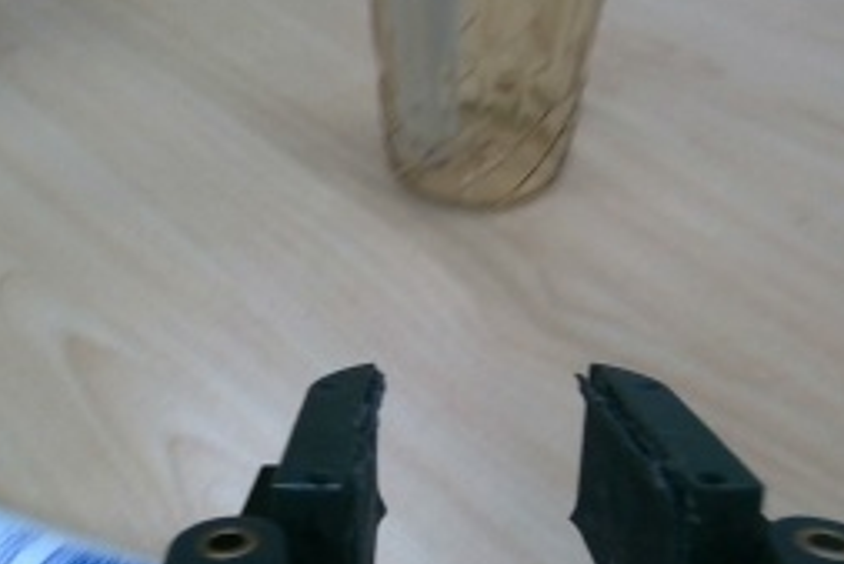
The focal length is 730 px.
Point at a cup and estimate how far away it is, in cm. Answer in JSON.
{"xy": [482, 35], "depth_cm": 21.3}
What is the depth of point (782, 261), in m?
0.250
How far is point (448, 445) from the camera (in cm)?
20.7
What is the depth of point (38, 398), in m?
0.219
